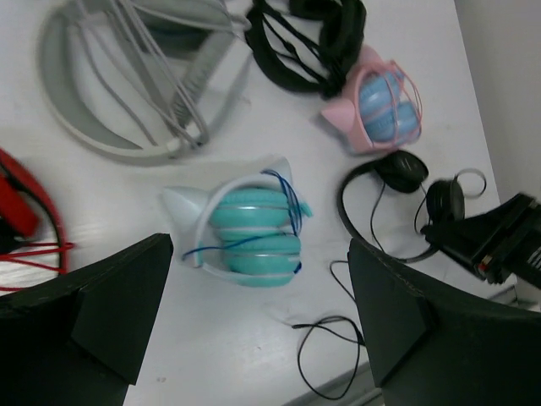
Estimate the camera's range to point (151, 94).
Answer:
369 mm
Which is farther away in this picture, point (157, 18) or point (172, 324)?
Answer:
point (172, 324)
Depth-wise, how much farther is point (285, 96) than point (161, 180)?
Answer:
94 mm
Along the viewing direction, how far away is point (365, 172)?
Answer:
499 mm
Tell me how far into the scene point (119, 326) sits, measured from the camera.
Answer:
104 mm
how far is it point (157, 18) to point (285, 96)
Answer:
202 mm
